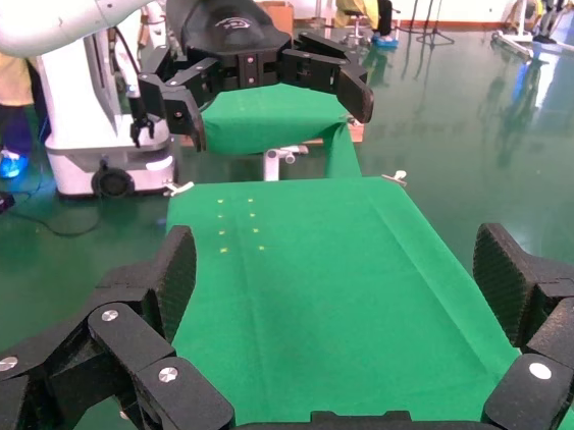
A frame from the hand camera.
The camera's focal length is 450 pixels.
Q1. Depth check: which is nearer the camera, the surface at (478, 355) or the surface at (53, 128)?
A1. That's the surface at (478, 355).

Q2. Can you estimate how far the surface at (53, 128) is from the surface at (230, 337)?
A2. roughly 1.58 meters

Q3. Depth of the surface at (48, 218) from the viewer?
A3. I'd estimate 1.87 meters.

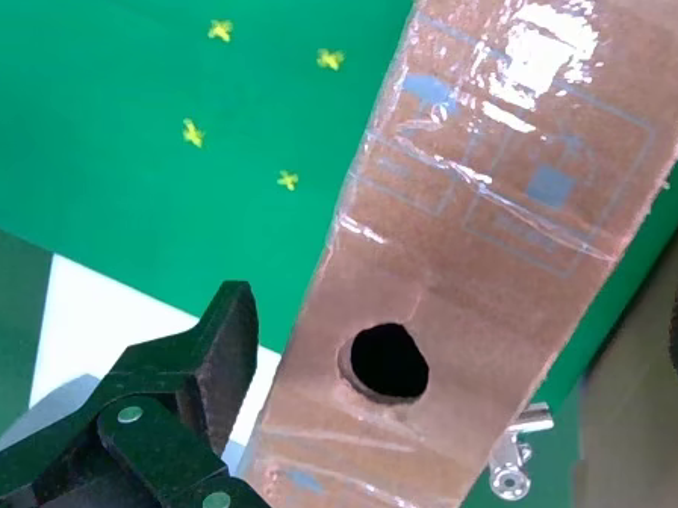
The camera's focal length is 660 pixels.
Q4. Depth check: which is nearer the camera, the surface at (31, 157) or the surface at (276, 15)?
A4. That's the surface at (276, 15).

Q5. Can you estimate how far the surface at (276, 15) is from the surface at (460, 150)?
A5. roughly 0.25 meters

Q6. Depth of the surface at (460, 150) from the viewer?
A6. I'd estimate 0.11 meters.

